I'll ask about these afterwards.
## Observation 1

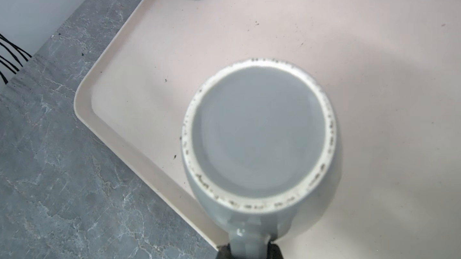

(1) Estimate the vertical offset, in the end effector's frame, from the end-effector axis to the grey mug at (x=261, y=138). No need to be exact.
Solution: Around 5 cm up, I think.
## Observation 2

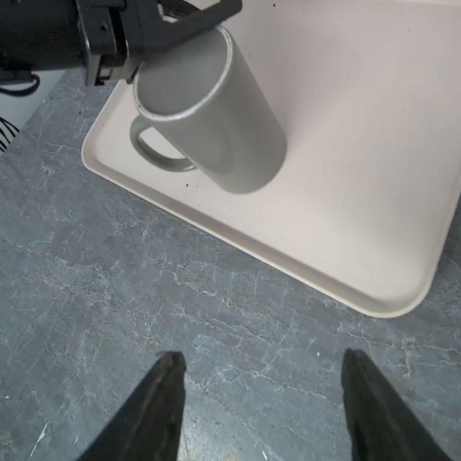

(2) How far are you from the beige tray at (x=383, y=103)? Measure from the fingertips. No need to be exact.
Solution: 24 cm in a straight line.
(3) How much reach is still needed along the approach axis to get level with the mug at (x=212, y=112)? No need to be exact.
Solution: Roughly 13 cm ahead of the tips.
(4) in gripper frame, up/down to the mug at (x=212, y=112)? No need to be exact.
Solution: Should be 4 cm up.
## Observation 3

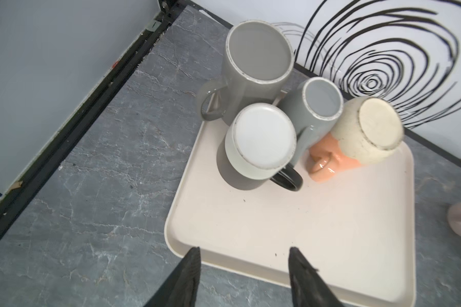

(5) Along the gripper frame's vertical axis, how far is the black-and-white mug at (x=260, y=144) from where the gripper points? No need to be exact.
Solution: 2 cm up in the tool frame.
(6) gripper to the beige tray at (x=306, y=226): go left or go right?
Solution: Right, no doubt.
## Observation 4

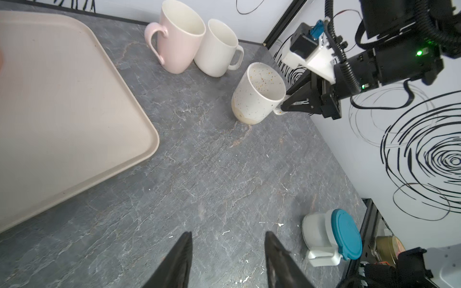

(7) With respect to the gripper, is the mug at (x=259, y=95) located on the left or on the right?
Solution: Right, judging by the image.
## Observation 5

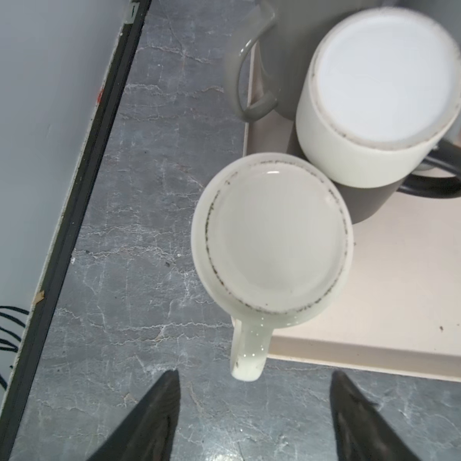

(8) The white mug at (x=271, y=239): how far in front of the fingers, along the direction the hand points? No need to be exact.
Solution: 5 cm in the pointing direction.
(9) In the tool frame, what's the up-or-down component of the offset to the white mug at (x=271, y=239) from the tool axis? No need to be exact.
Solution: Moving 3 cm up aligns it.
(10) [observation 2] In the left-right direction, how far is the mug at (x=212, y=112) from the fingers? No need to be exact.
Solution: Something like 3 cm to the left.
